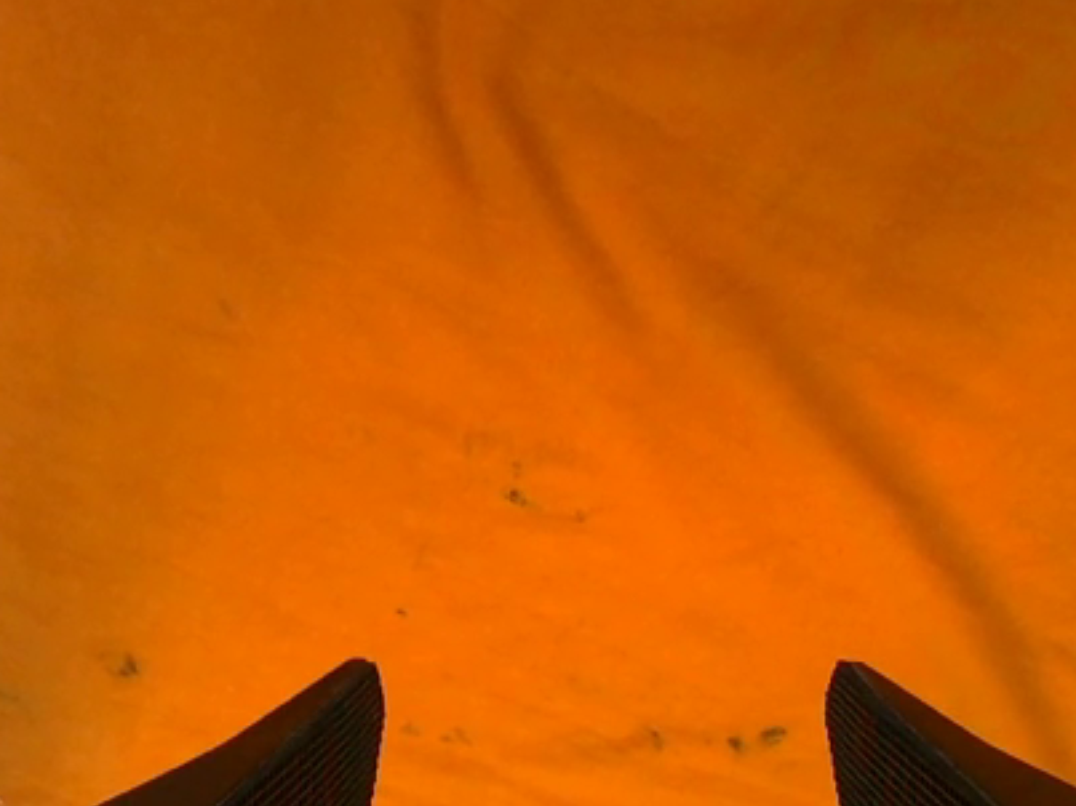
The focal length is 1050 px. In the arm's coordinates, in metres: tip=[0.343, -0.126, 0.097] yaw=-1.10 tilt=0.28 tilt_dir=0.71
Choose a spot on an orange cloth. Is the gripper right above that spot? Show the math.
Orange cloth: pixel (607, 326)
Spot straight below the gripper: (631, 416)
Gap right in the picture ≈ -0.006 m
Gap up in the picture ≈ 0.020 m
Picture right, in the arm's axes = (cos(yaw), sin(yaw)) = (cos(-1.10), sin(-1.10)) = (0.454, -0.891)
Picture up, in the arm's axes = (-sin(yaw), cos(yaw)) = (0.891, 0.454)
Move = gap right × picture right + gap up × picture up = -0.006 × (0.454, -0.891) + 0.020 × (0.891, 0.454) = (0.015, 0.014) m
Target = tip + move = (0.343, -0.126) + (0.015, 0.014) = (0.358, -0.112) m
Distance to move = √(0.015² + 0.014²) = 0.021 m
Lined up (within 0.02 m)? 0.021 ≥ 0.02, so no
